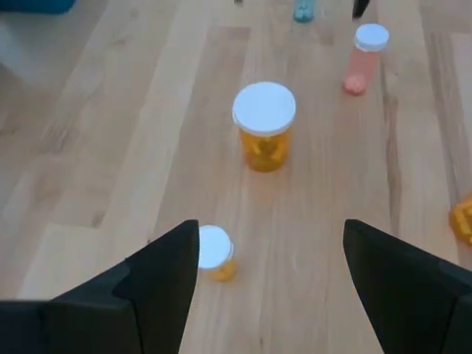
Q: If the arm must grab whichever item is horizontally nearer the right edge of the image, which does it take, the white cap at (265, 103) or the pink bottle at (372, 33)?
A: The pink bottle
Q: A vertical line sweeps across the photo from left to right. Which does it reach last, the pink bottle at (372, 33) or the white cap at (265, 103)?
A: The pink bottle
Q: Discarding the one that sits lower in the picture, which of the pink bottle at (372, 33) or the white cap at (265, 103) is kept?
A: The pink bottle
